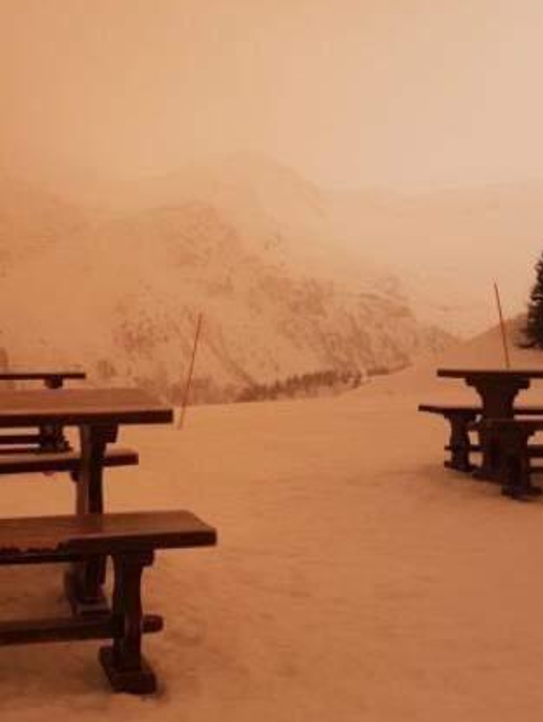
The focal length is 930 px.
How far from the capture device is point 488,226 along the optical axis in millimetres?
48827

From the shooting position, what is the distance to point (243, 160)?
3705 cm

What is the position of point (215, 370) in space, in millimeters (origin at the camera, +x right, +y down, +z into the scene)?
(-1409, 213, 23270)

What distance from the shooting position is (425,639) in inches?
146

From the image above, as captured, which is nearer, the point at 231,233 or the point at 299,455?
the point at 299,455

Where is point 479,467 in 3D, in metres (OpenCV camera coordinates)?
(1.51, 0.77, 7.15)

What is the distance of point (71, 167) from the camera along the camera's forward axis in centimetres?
3260

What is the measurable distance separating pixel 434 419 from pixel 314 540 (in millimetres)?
6032

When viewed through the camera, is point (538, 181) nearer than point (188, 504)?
No

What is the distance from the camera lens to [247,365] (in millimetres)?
24087

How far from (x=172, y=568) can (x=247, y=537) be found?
29.5 inches

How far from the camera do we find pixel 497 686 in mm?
3277

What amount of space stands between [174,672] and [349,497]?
316cm

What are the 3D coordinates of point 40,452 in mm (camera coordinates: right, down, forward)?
(-1735, 681, 6911)

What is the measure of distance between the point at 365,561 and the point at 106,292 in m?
20.8

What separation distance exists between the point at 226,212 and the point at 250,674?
29.1 m

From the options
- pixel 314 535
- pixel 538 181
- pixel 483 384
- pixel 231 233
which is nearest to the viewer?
pixel 314 535

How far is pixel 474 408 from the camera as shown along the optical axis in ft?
23.0

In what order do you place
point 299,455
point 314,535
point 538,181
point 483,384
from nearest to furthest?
point 314,535 < point 483,384 < point 299,455 < point 538,181

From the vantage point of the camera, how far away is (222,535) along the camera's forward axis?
5.24 m

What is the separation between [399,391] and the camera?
1517 cm

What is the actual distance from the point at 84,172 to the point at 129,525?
3128cm

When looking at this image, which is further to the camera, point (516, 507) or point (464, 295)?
point (464, 295)
